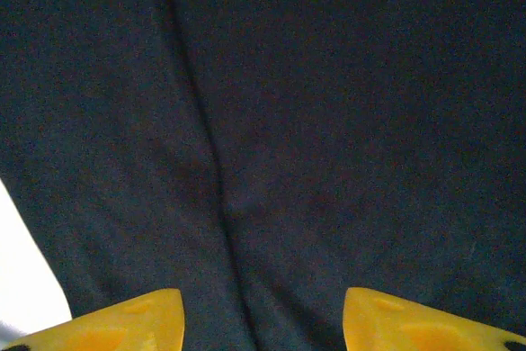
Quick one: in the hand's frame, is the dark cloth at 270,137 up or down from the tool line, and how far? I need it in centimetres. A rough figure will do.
The gripper should go 3 cm up.
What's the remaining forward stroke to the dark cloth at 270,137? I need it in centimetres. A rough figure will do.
5 cm ahead.
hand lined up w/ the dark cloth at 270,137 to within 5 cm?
Yep.
